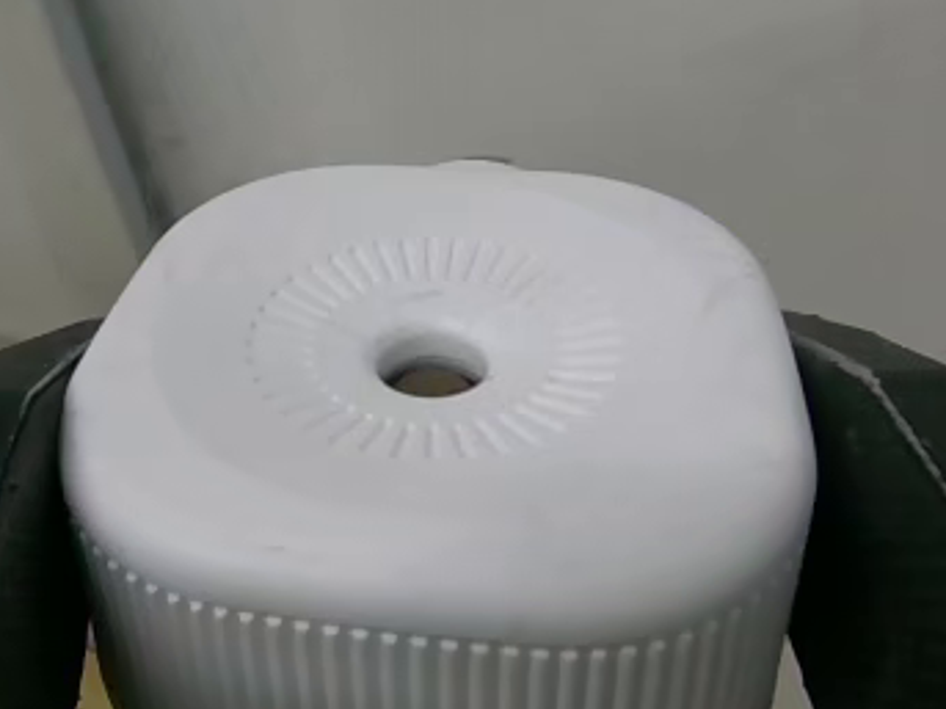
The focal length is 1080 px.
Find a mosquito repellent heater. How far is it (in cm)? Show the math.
Location: (428, 456)
Edge pixels: (75, 531), (809, 531)
Size in the image = 809 - 75 = 734 px
Real size: about 4.8 cm
Depth = focal length * real size / size in the image = 1080 * 4.8 / 734 = 7.1 cm
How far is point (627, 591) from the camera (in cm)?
6.3
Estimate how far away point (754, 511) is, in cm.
6.7
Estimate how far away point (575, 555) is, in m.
0.06
